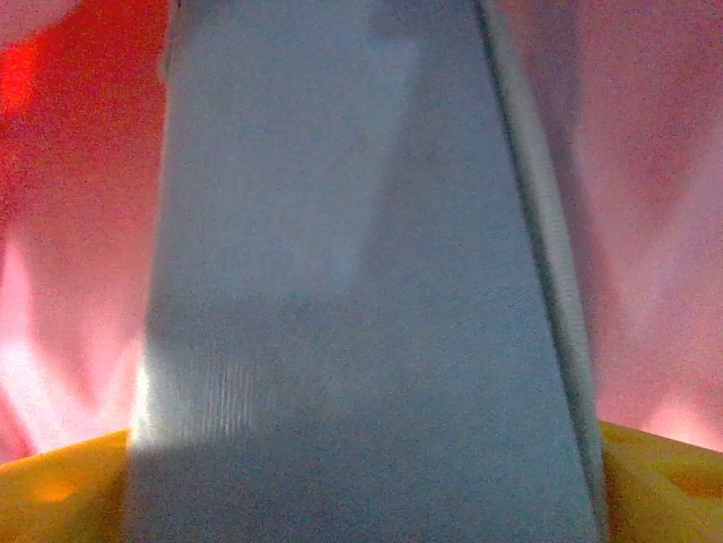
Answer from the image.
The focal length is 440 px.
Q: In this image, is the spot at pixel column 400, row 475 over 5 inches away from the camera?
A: nope
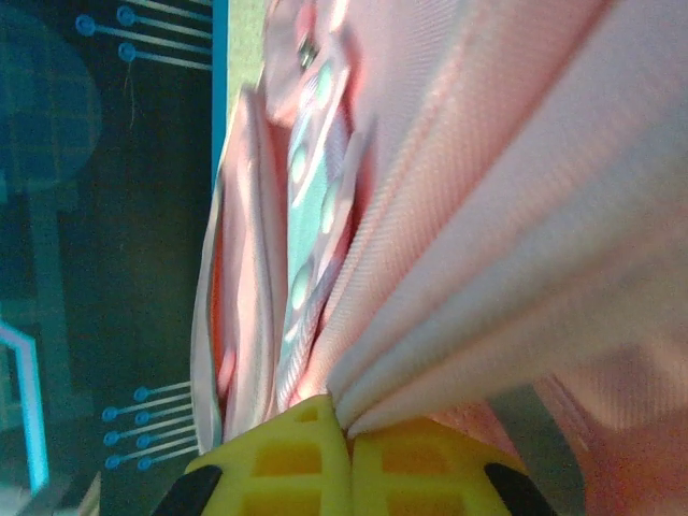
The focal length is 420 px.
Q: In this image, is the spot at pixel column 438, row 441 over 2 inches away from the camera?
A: yep
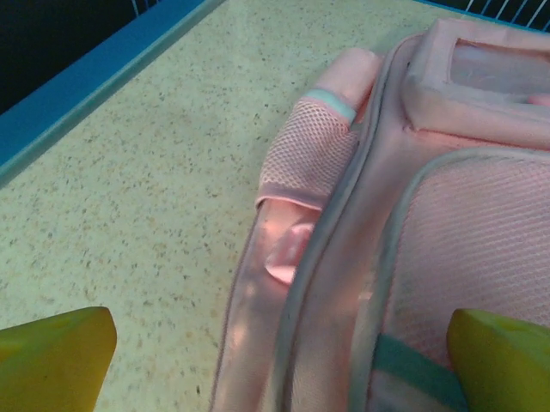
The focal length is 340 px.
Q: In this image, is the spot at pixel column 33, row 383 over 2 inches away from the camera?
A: yep
